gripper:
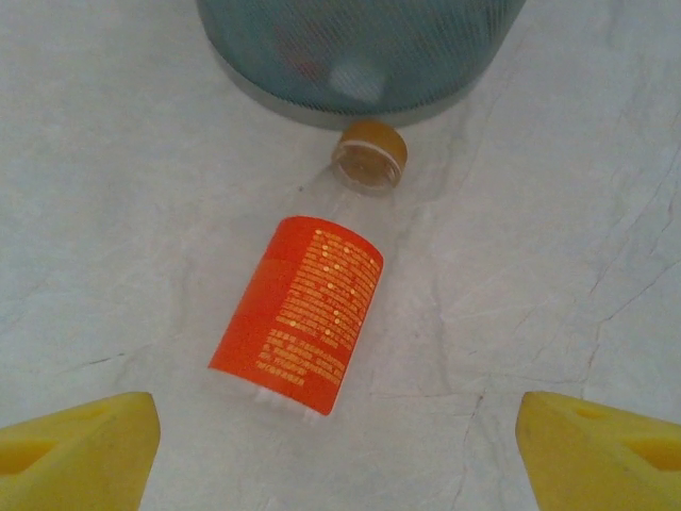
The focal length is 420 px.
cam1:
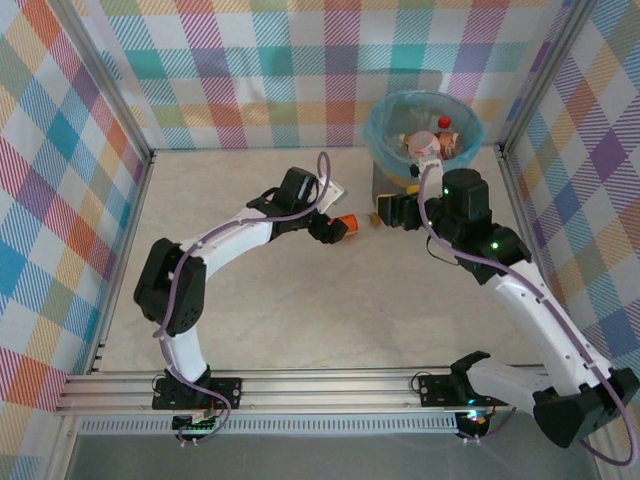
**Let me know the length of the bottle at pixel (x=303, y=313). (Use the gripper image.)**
0.157 m

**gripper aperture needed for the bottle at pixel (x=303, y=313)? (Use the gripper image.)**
0.052 m

